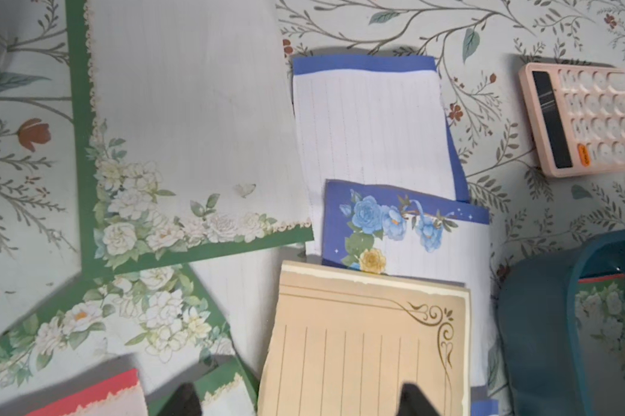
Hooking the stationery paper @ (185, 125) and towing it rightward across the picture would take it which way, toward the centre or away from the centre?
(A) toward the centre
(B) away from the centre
(A)
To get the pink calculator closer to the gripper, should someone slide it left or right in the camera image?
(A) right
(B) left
(B)
